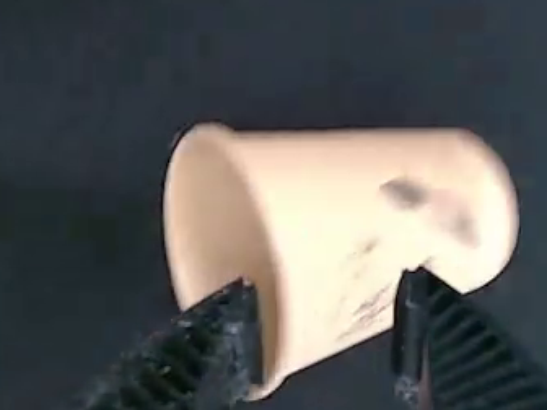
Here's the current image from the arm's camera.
sensor-to-point column 350, row 119 distance: 9.7 in
point column 59, row 292 camera depth: 8.9 in
point column 544, row 236 distance from lens: 12.1 in
